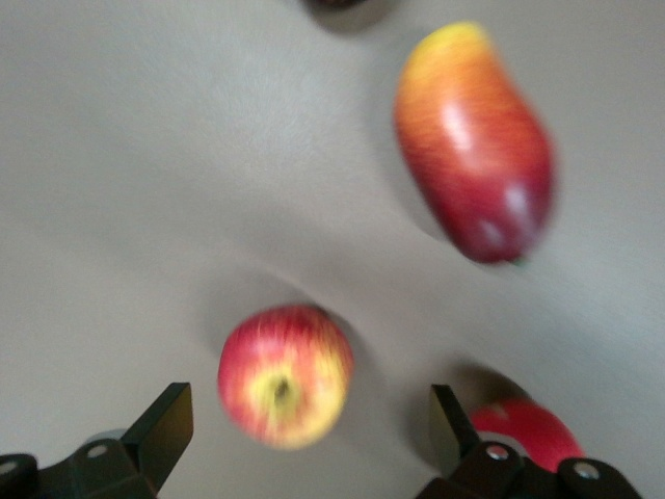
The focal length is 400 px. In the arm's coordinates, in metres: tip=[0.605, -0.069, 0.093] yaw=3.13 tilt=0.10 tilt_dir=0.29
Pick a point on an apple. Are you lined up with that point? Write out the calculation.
Apple: pixel (287, 359)
Where the gripper would land: (322, 367)
Gap right in the picture ≈ -0.018 m
Gap up in the picture ≈ 0.005 m
Picture right, in the arm's axes = (cos(yaw), sin(yaw)) = (cos(3.13), sin(3.13)) = (-1.000, 0.012)
Picture up, in the arm's axes = (-sin(yaw), cos(yaw)) = (-0.012, -1.000)
Move = gap right × picture right + gap up × picture up = -0.018 × (-1.000, 0.012) + 0.005 × (-0.012, -1.000) = (0.018, -0.005) m
Goal = tip + move = (0.605, -0.069) + (0.018, -0.005) = (0.623, -0.074) m
Length of the move = √(0.018² + (-0.005)²) = 0.019 m
Lined up (within 0.02 m)? 0.019 < 0.02, so yes
